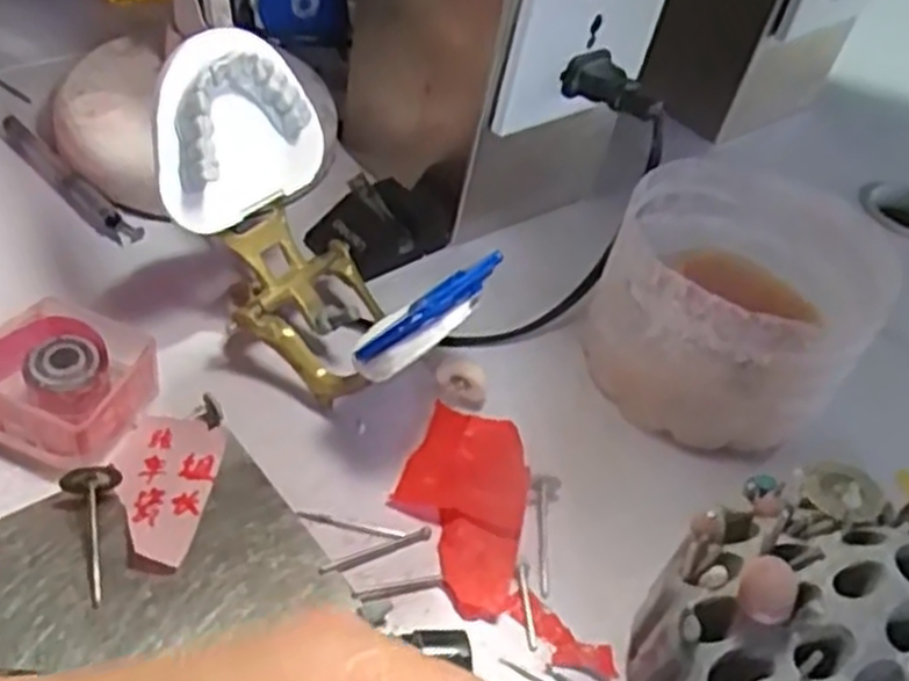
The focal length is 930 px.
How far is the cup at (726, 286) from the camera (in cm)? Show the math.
Edges: (792, 180), (688, 448)
Real size ≈ 12.0 cm
Apparent size = √((792 − 688)² + (448 − 180)²) = 287 px
Distance from the camera = focal length × real size ÷ apparent size = 930 × 12.0 ÷ 287 = 38.9 cm
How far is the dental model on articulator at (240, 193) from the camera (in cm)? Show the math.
Edges: (164, 66), (452, 330)
Real size ≈ 15.0 cm
Apparent size = √((452 − 164)² + (330 − 66)²) = 391 px
Distance from the camera = focal length × real size ÷ apparent size = 930 × 15.0 ÷ 391 = 35.7 cm
